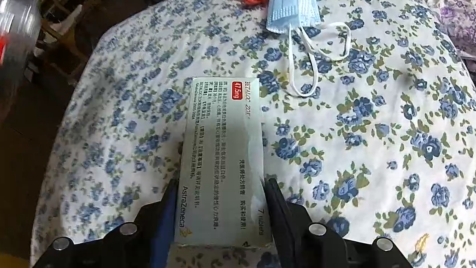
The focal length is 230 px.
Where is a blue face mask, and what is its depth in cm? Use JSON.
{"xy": [293, 0], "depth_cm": 16.1}
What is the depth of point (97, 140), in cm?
23.5
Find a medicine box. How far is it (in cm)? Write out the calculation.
Pixel: (223, 156)
Edge pixels: (181, 162), (263, 162)
Size in the image = 263 - 181 = 82 px
True size ≈ 4.2 cm
Depth = focal length × true size / size in the image = 230 × 4.2 / 82 = 11.8 cm
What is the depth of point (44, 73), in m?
2.166
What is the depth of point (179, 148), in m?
0.179
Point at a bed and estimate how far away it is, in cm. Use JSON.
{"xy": [393, 172], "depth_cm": 10.7}
